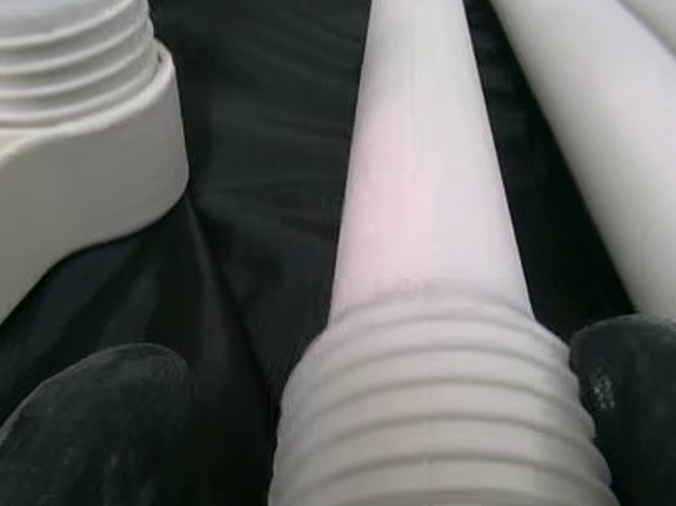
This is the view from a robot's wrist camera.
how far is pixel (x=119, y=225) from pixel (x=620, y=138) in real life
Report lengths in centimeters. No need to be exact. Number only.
13
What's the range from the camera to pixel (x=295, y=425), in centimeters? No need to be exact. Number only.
9
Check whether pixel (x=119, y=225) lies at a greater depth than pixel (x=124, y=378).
Yes.
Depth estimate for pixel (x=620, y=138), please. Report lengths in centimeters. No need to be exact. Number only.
15
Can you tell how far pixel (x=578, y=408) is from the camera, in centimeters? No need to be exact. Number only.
8
